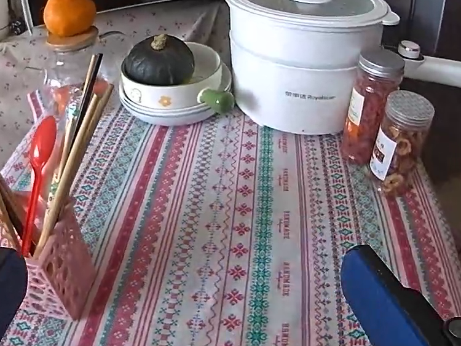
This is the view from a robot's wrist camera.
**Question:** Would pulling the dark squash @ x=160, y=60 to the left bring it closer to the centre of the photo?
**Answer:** no

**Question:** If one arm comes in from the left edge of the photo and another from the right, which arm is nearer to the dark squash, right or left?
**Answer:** left

